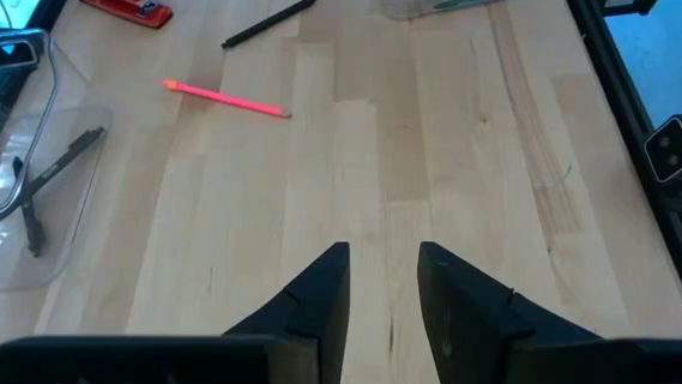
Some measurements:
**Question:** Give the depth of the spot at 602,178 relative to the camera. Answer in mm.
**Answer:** around 355 mm

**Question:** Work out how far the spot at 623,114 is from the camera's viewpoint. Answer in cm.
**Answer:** around 38.1 cm

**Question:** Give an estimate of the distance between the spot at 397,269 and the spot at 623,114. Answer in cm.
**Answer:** around 27.8 cm

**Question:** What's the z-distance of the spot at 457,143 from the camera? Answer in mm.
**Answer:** around 395 mm

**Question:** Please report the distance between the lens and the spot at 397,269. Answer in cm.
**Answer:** around 34.1 cm

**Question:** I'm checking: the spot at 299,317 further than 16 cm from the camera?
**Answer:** no

